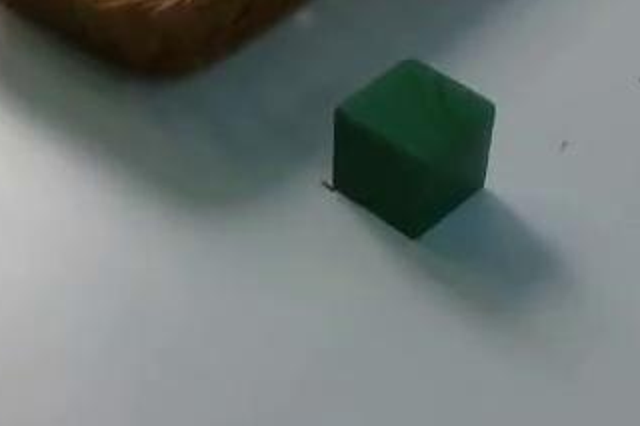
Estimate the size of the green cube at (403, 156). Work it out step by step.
Actual size ≈ 6.6 cm
Opposite edges: (370, 209), (452, 80)
Apparent size = √((452 - 370)² + (209 - 80)²) = 153 px
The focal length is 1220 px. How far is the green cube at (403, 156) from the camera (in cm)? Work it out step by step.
Distance = focal length × actual size / apparent size = 1220 × 6.6 / 153 = 52.6 cm
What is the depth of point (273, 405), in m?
0.474
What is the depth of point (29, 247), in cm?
53.5
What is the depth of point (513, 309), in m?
0.504
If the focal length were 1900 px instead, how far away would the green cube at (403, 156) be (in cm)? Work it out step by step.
Distance = focal length × actual size / apparent size = 1900 × 6.6 / 153 = 82.0 cm
